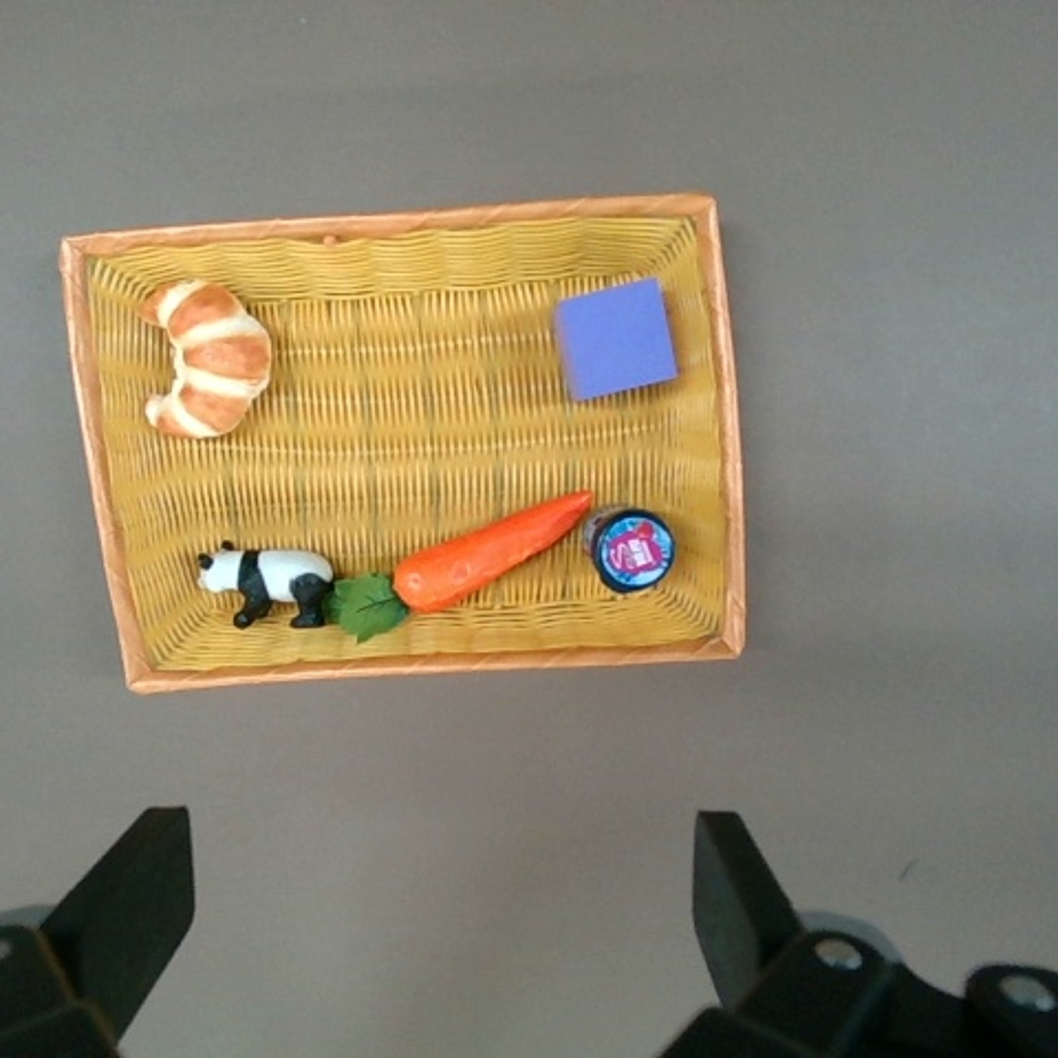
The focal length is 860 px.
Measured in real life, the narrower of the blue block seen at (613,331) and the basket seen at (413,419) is the blue block.
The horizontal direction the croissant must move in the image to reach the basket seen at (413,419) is right.
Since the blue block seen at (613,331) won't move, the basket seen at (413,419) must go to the right in the image to meet it.
